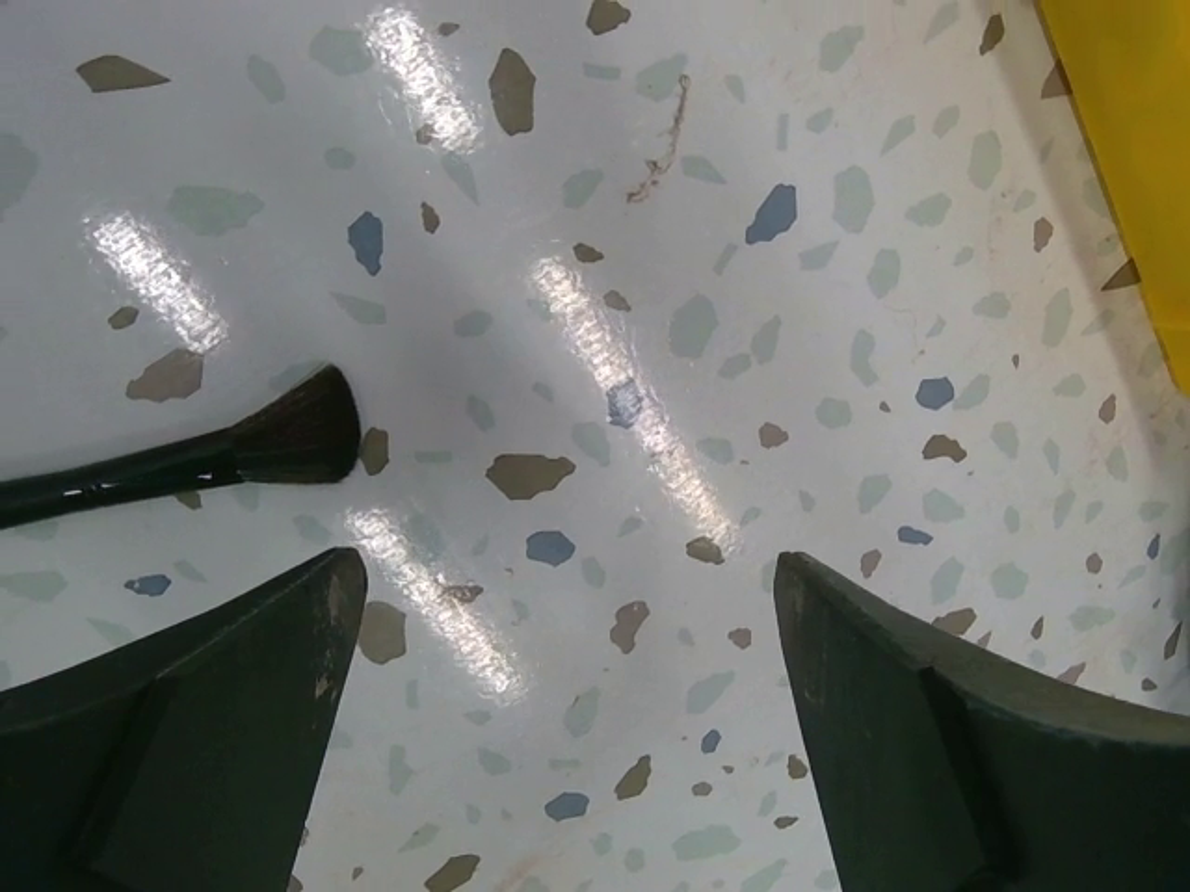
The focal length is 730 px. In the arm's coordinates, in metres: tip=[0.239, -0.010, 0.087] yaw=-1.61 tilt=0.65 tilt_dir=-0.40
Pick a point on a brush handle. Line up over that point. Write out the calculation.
Brush handle: pixel (199, 463)
Going straight down, the gripper lands at: (509, 473)
Error right in the image ≈ -0.083 m
Error up in the image ≈ 0.011 m
Image right, in the arm's axes = (cos(yaw), sin(yaw)) = (cos(-1.61), sin(-1.61)) = (-0.039, -0.999)
Image up, in the arm's axes = (-sin(yaw), cos(yaw)) = (0.999, -0.039)
Move = error right · image right + error up · image up = -0.083 · (-0.039, -0.999) + 0.011 · (0.999, -0.039) = (0.014, 0.082) m
New position = tip + move = (0.239, -0.010) + (0.014, 0.082) = (0.253, 0.072) m
Length of the move = √(0.014² + 0.082²) = 0.083 m
Lined up already (within 0.02 m)? 0.083 ≥ 0.02, so no
